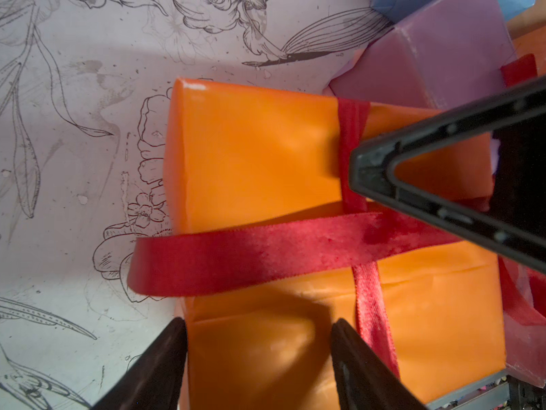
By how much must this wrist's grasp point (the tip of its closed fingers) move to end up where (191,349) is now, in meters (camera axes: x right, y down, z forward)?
(-0.022, -0.004, -0.020)

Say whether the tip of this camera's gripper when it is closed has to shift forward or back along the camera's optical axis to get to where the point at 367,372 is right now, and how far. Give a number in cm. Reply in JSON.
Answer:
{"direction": "back", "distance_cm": 2.3}

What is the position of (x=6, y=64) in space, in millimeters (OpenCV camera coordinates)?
(-175, -86, 139)

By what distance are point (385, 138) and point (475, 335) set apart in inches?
4.76

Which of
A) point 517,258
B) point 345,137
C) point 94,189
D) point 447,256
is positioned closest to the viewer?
point 517,258

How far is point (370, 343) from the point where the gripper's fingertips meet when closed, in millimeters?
47

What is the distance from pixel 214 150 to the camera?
0.079 meters

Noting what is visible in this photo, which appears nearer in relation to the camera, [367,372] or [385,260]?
[367,372]

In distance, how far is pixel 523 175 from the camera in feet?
0.302

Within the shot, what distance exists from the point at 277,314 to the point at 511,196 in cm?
10.0

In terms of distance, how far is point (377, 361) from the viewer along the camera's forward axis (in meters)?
0.078

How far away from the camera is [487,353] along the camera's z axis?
0.439 ft

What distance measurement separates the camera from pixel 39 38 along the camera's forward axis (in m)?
0.146

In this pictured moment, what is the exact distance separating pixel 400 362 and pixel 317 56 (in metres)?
0.239

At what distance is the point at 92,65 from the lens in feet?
0.515

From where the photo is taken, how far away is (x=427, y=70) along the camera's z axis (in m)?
0.170

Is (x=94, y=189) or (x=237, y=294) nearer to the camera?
(x=237, y=294)

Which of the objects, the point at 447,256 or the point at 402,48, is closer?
the point at 447,256

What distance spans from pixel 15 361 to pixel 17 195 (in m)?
0.099

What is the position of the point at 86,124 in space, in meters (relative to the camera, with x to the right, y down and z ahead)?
(-0.133, -0.053, 0.155)

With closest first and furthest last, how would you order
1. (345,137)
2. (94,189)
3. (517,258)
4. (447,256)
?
(517,258)
(345,137)
(447,256)
(94,189)

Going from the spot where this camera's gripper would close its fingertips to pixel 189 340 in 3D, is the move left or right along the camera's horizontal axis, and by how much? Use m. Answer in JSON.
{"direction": "left", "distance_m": 0.023}

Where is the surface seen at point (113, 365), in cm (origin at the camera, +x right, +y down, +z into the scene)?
(-11.3, 10.6, 15.8)

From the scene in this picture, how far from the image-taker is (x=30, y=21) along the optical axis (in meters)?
0.144

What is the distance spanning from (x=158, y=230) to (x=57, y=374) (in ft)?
0.350

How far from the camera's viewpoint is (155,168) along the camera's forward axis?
171 mm

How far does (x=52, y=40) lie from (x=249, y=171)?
0.184 meters
